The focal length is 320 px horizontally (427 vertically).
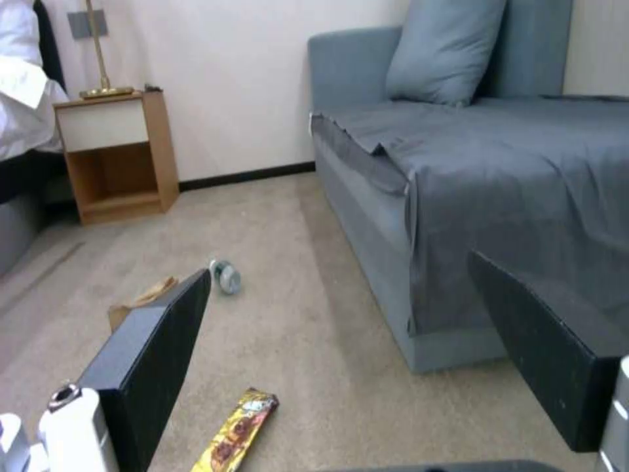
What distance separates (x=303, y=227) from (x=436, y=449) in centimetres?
86.0

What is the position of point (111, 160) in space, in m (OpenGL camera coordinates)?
(-1.117, 0.296, -1.758)

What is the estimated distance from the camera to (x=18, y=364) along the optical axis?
75.1 cm

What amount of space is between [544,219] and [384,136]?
0.356m

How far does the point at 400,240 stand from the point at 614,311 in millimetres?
367

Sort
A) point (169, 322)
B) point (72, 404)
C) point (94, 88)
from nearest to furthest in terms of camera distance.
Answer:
point (72, 404) → point (169, 322) → point (94, 88)

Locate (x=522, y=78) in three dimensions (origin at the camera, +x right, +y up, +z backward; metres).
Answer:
(0.707, 0.395, -1.092)

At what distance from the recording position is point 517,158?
0.503 metres

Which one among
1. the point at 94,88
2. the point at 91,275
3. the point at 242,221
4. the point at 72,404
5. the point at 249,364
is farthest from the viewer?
the point at 94,88

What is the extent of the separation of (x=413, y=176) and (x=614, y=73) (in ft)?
2.987

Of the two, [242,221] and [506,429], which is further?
[242,221]

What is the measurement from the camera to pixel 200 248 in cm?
120.8

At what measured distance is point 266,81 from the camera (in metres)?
1.825

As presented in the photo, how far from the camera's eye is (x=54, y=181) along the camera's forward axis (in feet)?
5.649

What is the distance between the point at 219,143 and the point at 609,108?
1681 mm

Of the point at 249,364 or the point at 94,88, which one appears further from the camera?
the point at 94,88

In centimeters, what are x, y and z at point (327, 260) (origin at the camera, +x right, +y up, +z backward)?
(4.1, -6.6, -102.9)

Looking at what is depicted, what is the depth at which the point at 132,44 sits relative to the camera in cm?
168.5

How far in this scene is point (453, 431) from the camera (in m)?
0.511

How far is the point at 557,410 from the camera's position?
0.087 meters

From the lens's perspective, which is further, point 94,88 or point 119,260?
point 94,88

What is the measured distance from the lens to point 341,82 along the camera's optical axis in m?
1.712

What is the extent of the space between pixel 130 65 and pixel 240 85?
575 millimetres
